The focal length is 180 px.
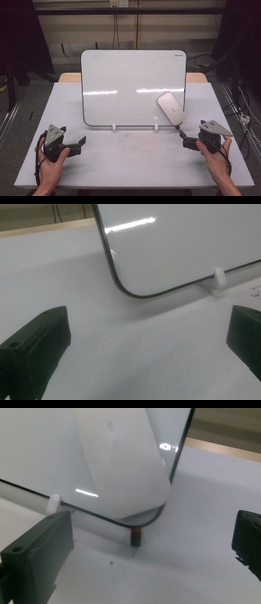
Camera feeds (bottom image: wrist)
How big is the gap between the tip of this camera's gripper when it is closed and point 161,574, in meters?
0.080

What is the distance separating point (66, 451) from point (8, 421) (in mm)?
88

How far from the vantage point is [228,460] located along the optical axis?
0.332 metres

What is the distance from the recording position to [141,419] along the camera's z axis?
166mm

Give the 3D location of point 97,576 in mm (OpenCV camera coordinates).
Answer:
(-30, 64, 161)

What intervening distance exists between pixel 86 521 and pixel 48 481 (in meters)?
0.060

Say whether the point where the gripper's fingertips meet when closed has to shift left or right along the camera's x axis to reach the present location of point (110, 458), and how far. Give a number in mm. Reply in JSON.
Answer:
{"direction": "left", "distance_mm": 32}

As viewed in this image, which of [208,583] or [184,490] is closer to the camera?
[208,583]

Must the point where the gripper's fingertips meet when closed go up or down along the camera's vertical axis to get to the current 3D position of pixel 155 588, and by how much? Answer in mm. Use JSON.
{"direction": "down", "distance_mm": 67}

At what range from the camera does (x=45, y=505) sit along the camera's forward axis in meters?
0.221

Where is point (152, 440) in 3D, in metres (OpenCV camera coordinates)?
(0.020, -0.060, 0.163)

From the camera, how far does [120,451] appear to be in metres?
0.171

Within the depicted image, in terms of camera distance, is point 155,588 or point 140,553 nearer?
point 155,588

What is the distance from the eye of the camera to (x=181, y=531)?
20.3 cm

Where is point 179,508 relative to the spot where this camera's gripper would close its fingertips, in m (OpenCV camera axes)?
(0.052, -0.003, 0.118)

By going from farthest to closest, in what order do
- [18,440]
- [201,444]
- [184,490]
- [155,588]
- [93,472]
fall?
[201,444]
[184,490]
[18,440]
[93,472]
[155,588]

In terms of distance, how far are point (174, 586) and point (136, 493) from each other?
0.091 meters

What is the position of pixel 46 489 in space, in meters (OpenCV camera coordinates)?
(-0.090, -0.018, 0.195)

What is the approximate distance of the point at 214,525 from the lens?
0.212 metres

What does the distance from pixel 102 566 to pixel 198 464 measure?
244 mm

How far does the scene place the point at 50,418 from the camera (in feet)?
0.640

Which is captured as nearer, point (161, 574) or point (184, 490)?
point (161, 574)

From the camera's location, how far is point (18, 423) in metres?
0.206

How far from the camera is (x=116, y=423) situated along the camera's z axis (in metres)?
0.171

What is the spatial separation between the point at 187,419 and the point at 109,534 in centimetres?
13.7

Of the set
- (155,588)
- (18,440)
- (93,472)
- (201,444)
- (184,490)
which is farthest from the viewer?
(201,444)
